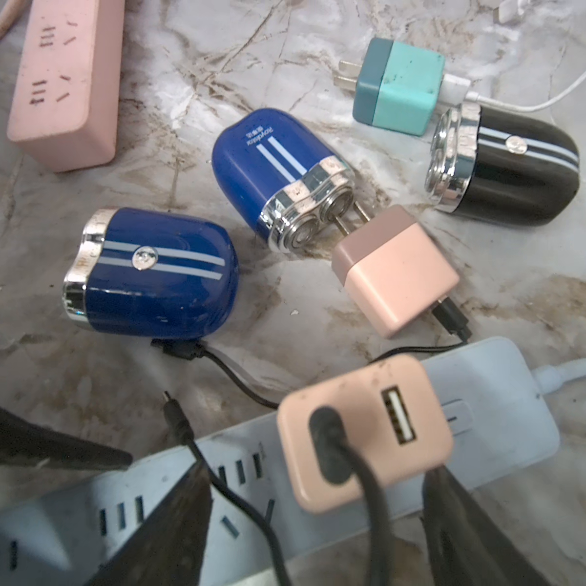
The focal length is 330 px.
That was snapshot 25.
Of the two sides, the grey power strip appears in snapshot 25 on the right.
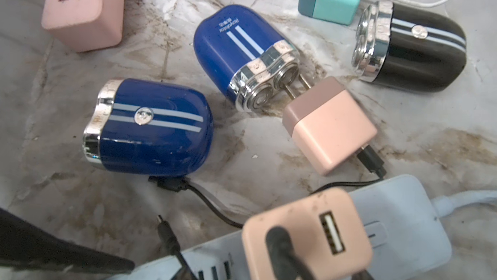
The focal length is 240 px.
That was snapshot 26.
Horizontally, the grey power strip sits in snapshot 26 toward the right.
